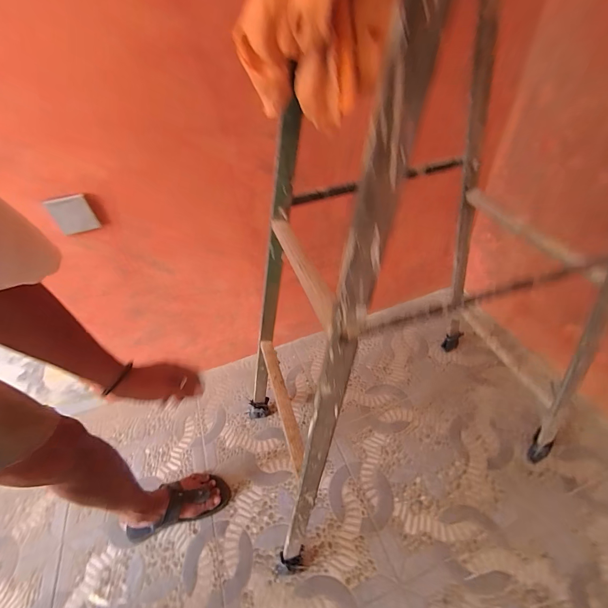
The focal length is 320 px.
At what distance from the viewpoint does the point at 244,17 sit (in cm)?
34.2

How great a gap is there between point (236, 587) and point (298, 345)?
2.412 ft

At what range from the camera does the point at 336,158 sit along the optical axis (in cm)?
85.5

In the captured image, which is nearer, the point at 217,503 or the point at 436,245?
the point at 217,503

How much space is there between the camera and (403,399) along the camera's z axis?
3.465 ft

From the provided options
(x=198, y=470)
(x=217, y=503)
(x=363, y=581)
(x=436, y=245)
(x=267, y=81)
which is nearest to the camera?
(x=267, y=81)

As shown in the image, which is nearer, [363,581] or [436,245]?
[363,581]

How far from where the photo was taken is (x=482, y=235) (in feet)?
3.94

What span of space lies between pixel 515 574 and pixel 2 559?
50.87 inches

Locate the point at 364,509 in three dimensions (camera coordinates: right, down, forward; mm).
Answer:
(161, 547, 839)

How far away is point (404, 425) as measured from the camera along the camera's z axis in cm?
99.5

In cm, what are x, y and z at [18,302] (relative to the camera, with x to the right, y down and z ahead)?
(-36.4, -0.2, 40.2)

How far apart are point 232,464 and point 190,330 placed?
43.7 cm

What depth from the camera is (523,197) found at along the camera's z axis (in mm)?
1018

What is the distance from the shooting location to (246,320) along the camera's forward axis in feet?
3.55

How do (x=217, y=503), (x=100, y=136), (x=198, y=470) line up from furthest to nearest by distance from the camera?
(x=198, y=470) > (x=217, y=503) > (x=100, y=136)

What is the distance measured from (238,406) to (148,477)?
0.33 meters

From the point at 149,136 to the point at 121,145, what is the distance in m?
0.06

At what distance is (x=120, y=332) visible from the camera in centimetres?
90.9

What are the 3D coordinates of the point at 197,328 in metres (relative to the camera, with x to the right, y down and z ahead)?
(-0.353, 0.081, 1.050)

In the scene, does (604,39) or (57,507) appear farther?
(57,507)

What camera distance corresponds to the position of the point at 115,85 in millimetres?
628

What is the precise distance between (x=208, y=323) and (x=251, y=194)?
0.46 meters
